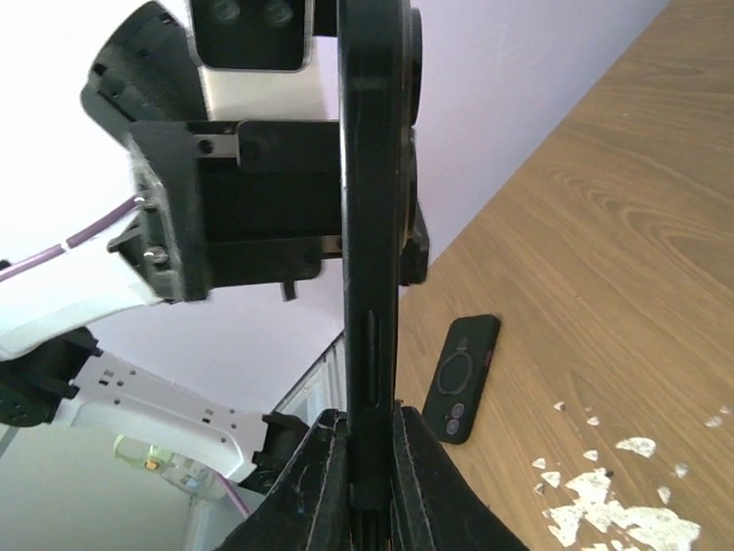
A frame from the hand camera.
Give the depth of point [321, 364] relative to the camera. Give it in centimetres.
84

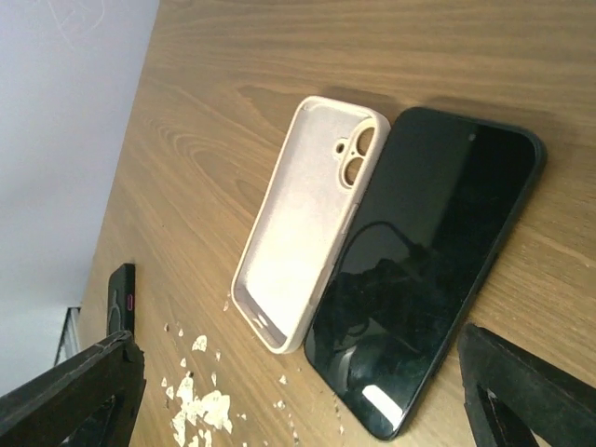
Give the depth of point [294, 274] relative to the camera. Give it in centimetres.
23

